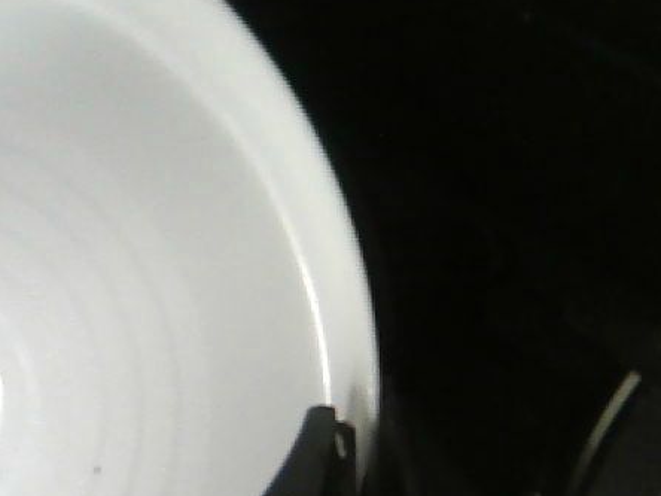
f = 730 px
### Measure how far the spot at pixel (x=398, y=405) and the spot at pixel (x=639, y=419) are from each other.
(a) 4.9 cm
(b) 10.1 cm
a

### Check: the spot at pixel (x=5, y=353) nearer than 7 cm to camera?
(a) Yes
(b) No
b

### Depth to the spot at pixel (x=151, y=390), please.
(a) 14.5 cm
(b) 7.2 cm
a

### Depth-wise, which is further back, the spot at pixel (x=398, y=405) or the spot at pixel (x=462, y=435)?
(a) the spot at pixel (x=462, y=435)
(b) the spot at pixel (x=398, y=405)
a

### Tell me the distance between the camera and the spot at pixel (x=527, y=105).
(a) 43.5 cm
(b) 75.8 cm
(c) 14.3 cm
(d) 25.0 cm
c

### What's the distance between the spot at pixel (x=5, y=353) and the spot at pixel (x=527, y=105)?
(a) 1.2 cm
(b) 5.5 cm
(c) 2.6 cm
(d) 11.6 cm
d

